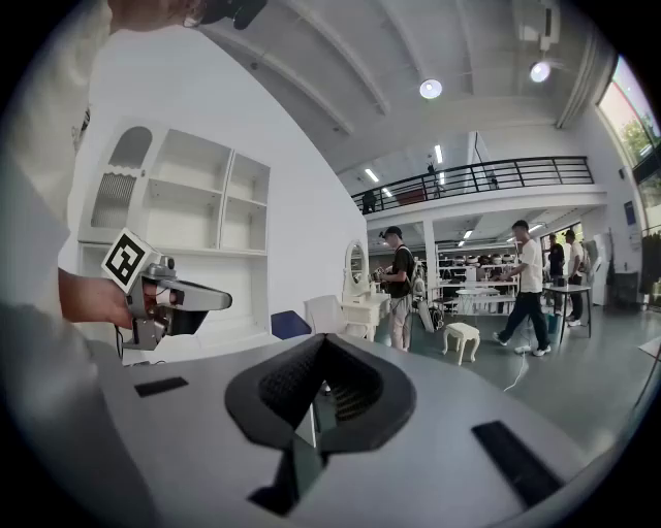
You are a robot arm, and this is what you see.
Give me the range from the camera to the spot at pixel (374, 176). Answer in feet. Leave out the unit.
17.7
So how far away from us is the spot at pixel (211, 348) in this picture in feet? Leave out the unit.
2.1
Guess how far the spot at pixel (291, 147) is from the lens. Answer in feet. Leave out the unit.
4.6
Can you tell how far the spot at pixel (373, 130) is from the camera in feet? Leave out the unit.
13.1
What's the 3D distance the spot at pixel (291, 147) to the spot at pixel (211, 348) in feet? Leave out the unit.
6.0
How far from the spot at pixel (303, 191) is the spot at pixel (374, 176) in feet? Leave out the unit.
16.4
Would the spot at pixel (366, 157) be more than 8.5 feet from the camera in this shot?
Yes
